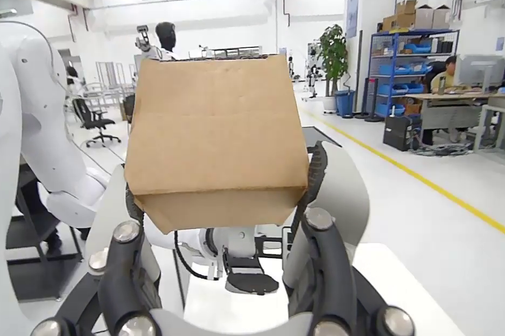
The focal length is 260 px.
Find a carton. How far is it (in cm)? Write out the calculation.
Location: (215, 130)
Opposite edges: (127, 148), (305, 140)
Size in pixels = √((305 − 127)² + (148 − 140)²) = 178 px
True size ≈ 7.6 cm
Depth = focal length × true size ÷ size in pixels = 260 × 7.6 ÷ 178 = 11.1 cm
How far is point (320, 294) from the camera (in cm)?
7.1
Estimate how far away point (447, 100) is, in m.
3.642
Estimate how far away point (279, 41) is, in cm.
659.1
